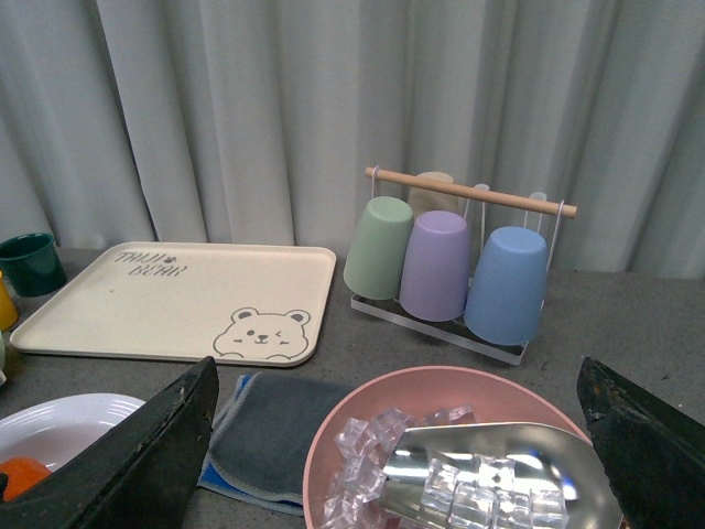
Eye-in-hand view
(1) What's the distance to pixel column 636, row 104 from the camera position?
Solution: 575 millimetres
(2) Do you think pixel column 421, row 303 or pixel column 683, row 244 is closer to the camera?
Solution: pixel column 421, row 303
(3) Work out which of pixel column 314, row 393 and pixel column 517, row 150 is closer to the camera.
Solution: pixel column 314, row 393
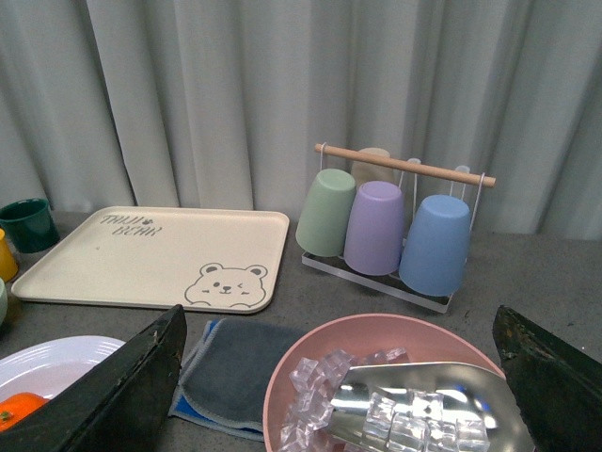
(4) What's the distance to pixel column 346, row 95 from the camera position?
Solution: 609 millimetres
(5) Do you think pixel column 411, row 412 or pixel column 214, row 319 is closer to the camera?
Solution: pixel column 411, row 412
(6) Work out which of pixel column 161, row 76 and pixel column 246, row 349 is closer to the camera.
Solution: pixel column 246, row 349
